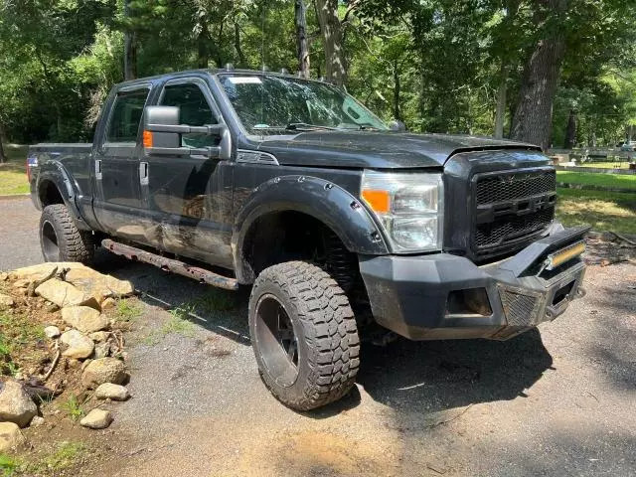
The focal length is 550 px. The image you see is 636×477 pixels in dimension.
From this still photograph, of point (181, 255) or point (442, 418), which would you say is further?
point (181, 255)

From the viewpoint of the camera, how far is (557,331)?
445cm

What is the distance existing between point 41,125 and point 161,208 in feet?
115

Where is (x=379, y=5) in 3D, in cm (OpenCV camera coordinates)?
(147, -562, 1330)

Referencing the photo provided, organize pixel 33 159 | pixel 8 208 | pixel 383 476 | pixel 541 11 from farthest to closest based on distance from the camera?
pixel 8 208 > pixel 541 11 > pixel 33 159 > pixel 383 476

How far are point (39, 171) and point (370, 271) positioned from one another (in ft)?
16.2

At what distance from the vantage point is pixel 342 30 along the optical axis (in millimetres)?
12836

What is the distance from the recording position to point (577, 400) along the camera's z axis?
11.1 feet

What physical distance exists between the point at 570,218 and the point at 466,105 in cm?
2492

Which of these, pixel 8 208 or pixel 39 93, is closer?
pixel 8 208

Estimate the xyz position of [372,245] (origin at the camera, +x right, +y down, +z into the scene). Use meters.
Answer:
(0.28, 0.04, 2.81)

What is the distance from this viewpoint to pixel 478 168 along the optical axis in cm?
290

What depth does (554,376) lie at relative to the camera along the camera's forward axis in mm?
3715

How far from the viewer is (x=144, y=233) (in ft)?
15.5

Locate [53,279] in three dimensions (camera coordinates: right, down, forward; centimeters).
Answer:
(-236, 37, 491)

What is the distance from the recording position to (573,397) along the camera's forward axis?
3422 millimetres

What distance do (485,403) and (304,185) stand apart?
1.72 meters

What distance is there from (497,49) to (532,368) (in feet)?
20.7

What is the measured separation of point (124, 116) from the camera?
512 centimetres

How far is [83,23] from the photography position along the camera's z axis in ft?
67.7

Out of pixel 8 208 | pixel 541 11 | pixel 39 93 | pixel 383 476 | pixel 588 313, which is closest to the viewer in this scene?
pixel 383 476

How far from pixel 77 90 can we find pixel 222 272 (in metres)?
30.3

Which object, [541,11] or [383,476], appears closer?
[383,476]
